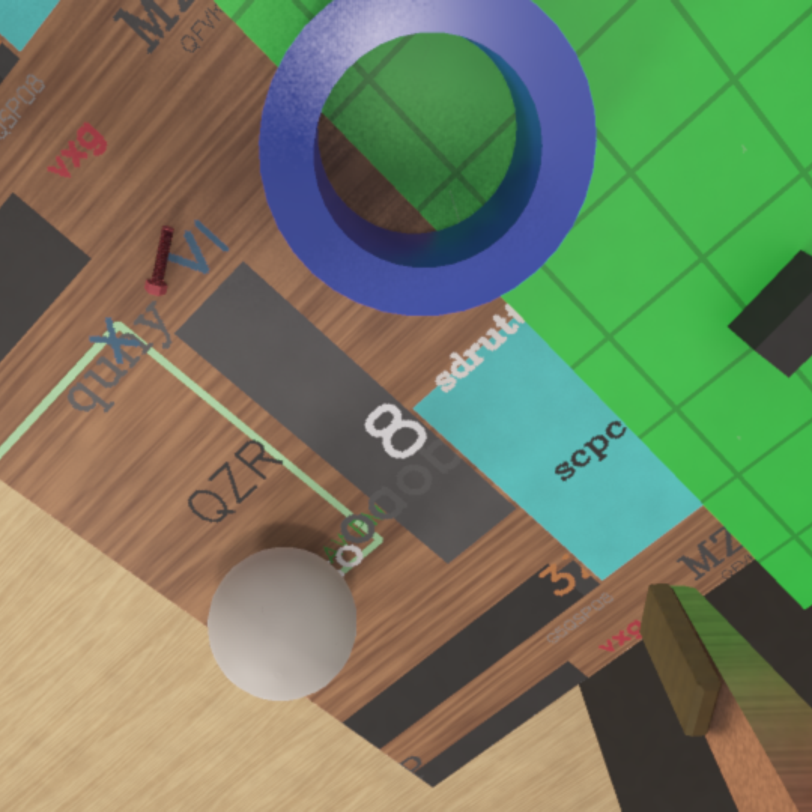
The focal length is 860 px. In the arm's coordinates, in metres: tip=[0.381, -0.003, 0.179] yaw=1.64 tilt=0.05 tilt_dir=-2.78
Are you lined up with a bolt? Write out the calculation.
Bolt: pixel (160, 266)
Spot straight below the gripper: (313, 191)
Offset right in the image ≈ -0.064 m
Offset up in the image ≈ -0.039 m
Image right, in the arm's axes = (cos(yaw), sin(yaw)) = (cos(1.64), sin(1.64)) = (-0.069, 0.998)
Image up, in the arm's axes = (-sin(yaw), cos(yaw)) = (-0.998, -0.069)
Move = offset right · image right + offset up · image up = -0.064 · (-0.069, 0.998) + (-0.039) · (-0.998, -0.069) = (0.043, -0.061) m
Goal = tip + move = (0.381, -0.003) + (0.043, -0.061) = (0.424, -0.064) m
Length of the move = √(0.043² + (-0.061)²) = 0.075 m
Lined up (within 0.02 m)? 0.075 ≥ 0.02, so no
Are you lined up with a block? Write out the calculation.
Block: pixel (797, 312)
Spot straight below the gripper: (313, 191)
Offset right in the image ≈ 0.186 m
Offset up in the image ≈ -0.051 m
Image right, in the arm's axes = (cos(yaw), sin(yaw)) = (cos(1.64), sin(1.64)) = (-0.069, 0.998)
Image up, in the arm's axes = (-sin(yaw), cos(yaw)) = (-0.998, -0.069)
Move = offset right · image right + offset up · image up = 0.186 · (-0.069, 0.998) + (-0.051) · (-0.998, -0.069) = (0.038, 0.189) m
Goal = tip + move = (0.381, -0.003) + (0.038, 0.189) = (0.419, 0.186) m
Length of the move = √(0.038² + 0.189²) = 0.193 m
Lined up (within 0.02 m)? 0.193 ≥ 0.02, so no
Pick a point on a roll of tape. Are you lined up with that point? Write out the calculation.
Roll of tape: pixel (490, 232)
Spot straight below the gripper: (313, 191)
Offset right in the image ≈ 0.063 m
Offset up in the image ≈ -0.017 m
Image right, in the arm's axes = (cos(yaw), sin(yaw)) = (cos(1.64), sin(1.64)) = (-0.069, 0.998)
Image up, in the arm's axes = (-sin(yaw), cos(yaw)) = (-0.998, -0.069)
Move = offset right · image right + offset up · image up = 0.063 · (-0.069, 0.998) + (-0.017) · (-0.998, -0.069) = (0.013, 0.064) m
Goal = tip + move = (0.381, -0.003) + (0.013, 0.064) = (0.394, 0.061) m
Length of the move = √(0.013² + 0.064²) = 0.065 m
Lined up (within 0.02 m)? 0.065 ≥ 0.02, so no
